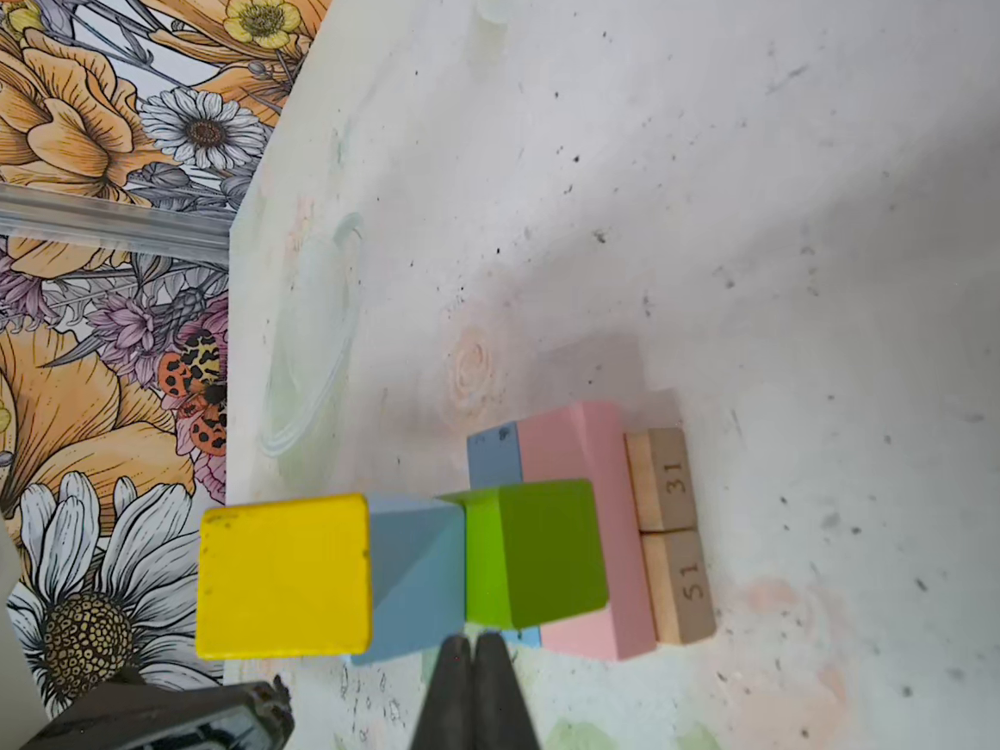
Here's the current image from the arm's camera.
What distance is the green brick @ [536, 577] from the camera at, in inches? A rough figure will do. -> 5 in.
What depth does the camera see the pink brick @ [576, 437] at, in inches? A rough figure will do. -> 6 in.
